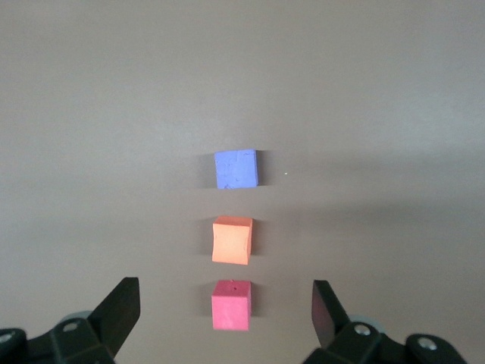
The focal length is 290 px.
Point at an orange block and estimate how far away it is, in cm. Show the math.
Location: (232, 240)
Edges: (213, 238), (250, 241)
Size in the image = √((250 - 213)² + (241 - 238)²) = 37 px
True size ≈ 6.1 cm
Distance = focal length × true size / size in the image = 290 × 6.1 / 37 = 47.8 cm
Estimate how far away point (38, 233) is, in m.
0.565
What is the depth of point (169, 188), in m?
0.530
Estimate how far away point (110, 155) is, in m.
0.533
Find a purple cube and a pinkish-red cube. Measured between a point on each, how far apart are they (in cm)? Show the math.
Purple cube: pixel (235, 169), depth ≈ 45.7 cm
Pinkish-red cube: pixel (231, 305), depth ≈ 48.3 cm
Offset in the image plane ≈ 22.4 cm
Depth offset = 48.3 - 45.7 = 2.6 cm
Straight-line distance = √(offset in the image plane² + depth offset²) = √(22.4² + 2.6²) = 22.6 cm
